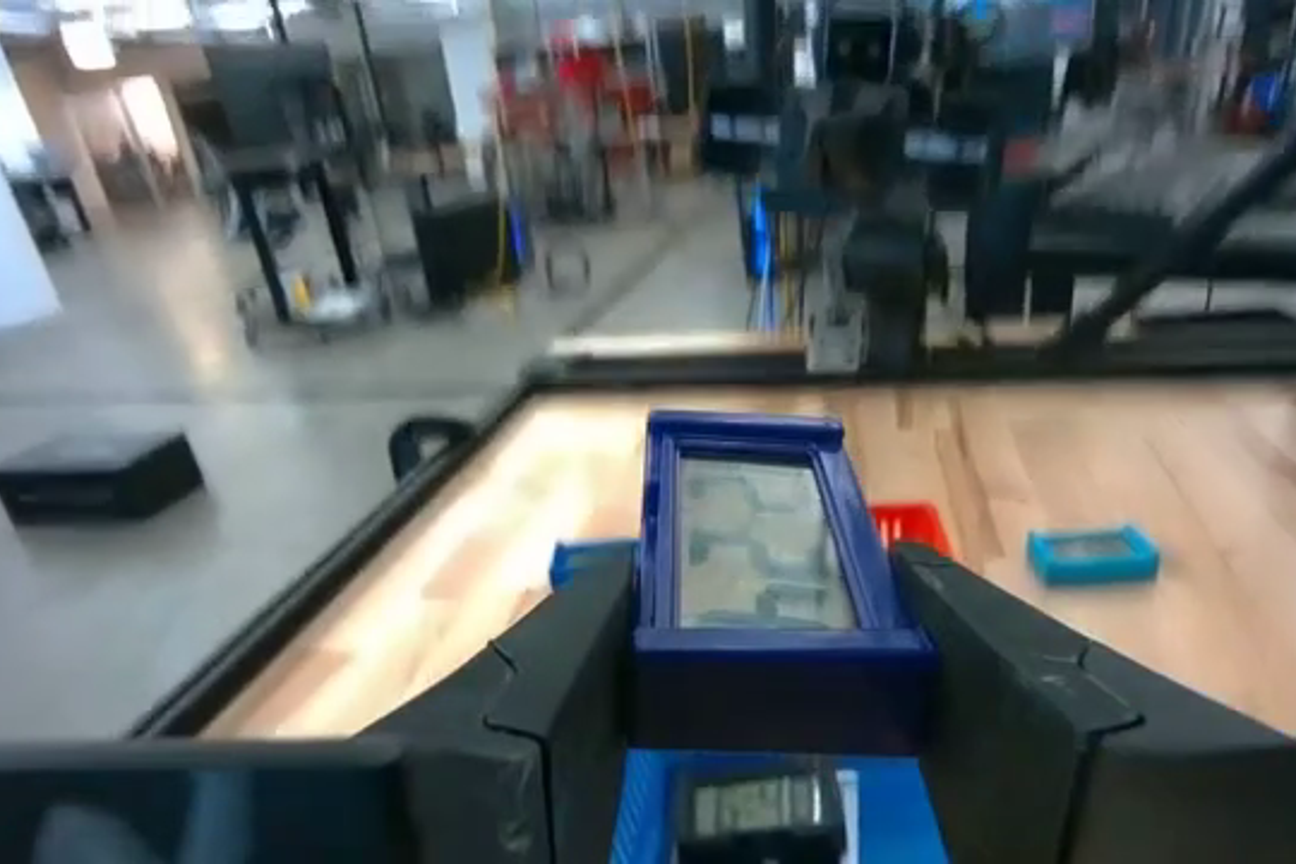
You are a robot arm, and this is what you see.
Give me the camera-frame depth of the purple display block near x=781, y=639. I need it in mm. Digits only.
86

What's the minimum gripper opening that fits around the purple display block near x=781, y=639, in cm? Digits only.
3.2

